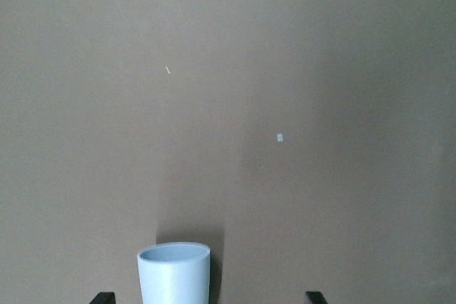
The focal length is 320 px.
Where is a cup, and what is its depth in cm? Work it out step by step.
Position in the image: (174, 269)
Opposite edges: (143, 299), (207, 299)
Span in pixels = 207 - 143 = 64 px
Real span ≈ 7.0 cm
Depth = focal length * real span / span in pixels = 320 * 7.0 / 64 = 35.0 cm
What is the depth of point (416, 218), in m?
0.390
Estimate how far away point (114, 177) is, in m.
0.386
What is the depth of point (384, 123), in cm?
39.0
